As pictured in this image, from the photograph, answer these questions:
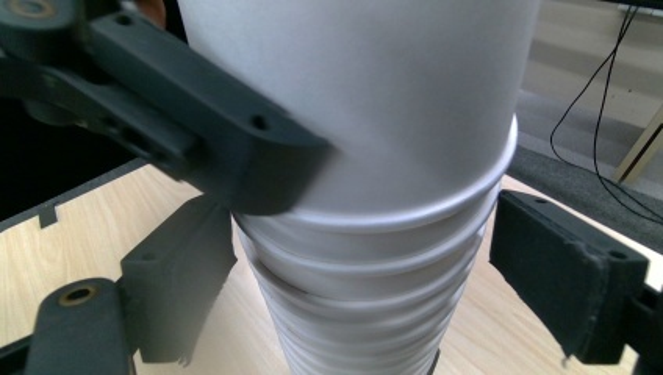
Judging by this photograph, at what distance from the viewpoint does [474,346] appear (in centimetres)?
31.4

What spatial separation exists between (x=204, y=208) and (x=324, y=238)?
3.3cm

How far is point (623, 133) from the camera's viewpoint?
4.058 ft

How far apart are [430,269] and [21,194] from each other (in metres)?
0.794

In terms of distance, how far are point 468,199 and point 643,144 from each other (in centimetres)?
153.3

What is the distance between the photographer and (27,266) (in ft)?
1.398

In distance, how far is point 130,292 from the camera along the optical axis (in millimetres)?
64

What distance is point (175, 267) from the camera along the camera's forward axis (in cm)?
6.5

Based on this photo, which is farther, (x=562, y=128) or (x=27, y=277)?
(x=562, y=128)

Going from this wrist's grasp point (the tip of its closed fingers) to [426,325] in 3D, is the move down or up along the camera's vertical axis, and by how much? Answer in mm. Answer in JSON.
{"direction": "down", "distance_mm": 33}

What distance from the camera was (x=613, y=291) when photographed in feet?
0.207

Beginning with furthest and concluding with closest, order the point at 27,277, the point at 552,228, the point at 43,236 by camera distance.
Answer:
the point at 43,236 > the point at 27,277 > the point at 552,228

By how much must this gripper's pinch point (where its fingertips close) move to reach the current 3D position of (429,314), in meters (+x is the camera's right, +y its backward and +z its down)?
(0.018, 0.021, 0.028)

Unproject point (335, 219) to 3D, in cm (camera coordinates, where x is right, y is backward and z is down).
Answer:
(0.1, -6.4, 0.6)

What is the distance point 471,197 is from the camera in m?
0.068

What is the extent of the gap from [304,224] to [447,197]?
2.8cm

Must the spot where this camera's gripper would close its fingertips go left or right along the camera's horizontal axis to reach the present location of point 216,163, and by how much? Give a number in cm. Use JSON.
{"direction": "left", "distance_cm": 2.9}

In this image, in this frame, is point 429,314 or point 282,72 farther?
point 429,314

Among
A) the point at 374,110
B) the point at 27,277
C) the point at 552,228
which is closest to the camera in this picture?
the point at 374,110

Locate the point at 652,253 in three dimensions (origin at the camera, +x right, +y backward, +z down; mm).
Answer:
(353, -371, 74)

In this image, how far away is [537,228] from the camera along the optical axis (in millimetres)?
78

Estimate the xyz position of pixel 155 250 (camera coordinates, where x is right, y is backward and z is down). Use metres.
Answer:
(-0.035, -0.067, 0.013)

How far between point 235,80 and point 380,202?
33 mm

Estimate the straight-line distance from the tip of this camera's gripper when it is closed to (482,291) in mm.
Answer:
299

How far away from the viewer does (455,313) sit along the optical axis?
337mm

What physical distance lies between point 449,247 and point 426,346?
75mm

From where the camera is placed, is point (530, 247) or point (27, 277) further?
point (27, 277)
